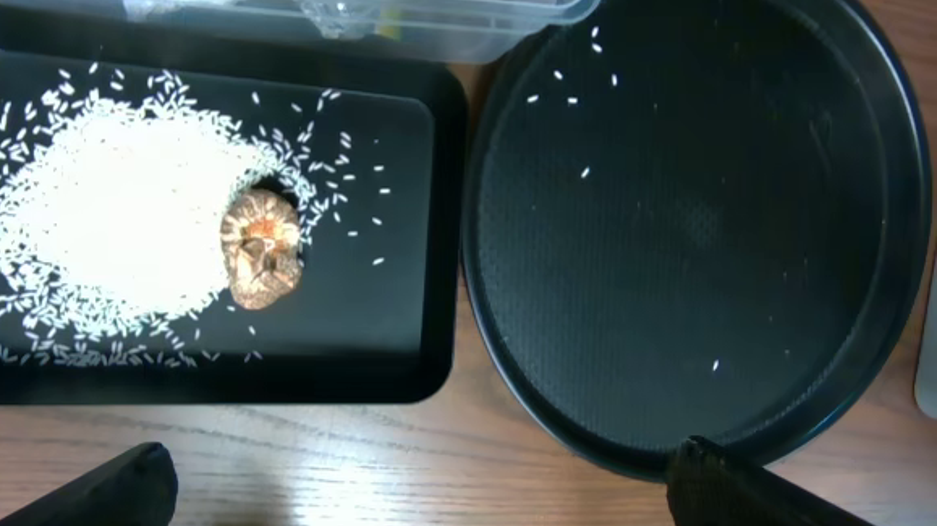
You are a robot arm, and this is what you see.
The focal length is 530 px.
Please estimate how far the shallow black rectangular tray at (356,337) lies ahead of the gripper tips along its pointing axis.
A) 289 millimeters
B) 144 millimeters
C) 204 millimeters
C
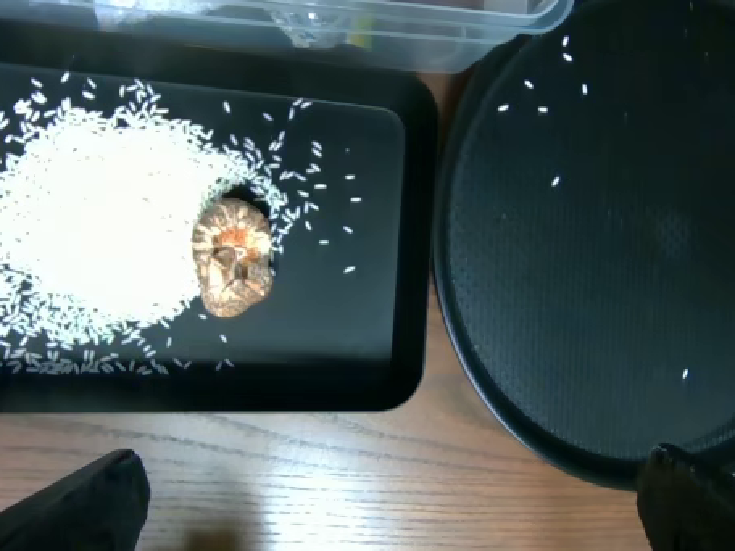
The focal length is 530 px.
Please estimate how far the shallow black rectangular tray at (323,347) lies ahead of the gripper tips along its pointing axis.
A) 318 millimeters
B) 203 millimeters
B
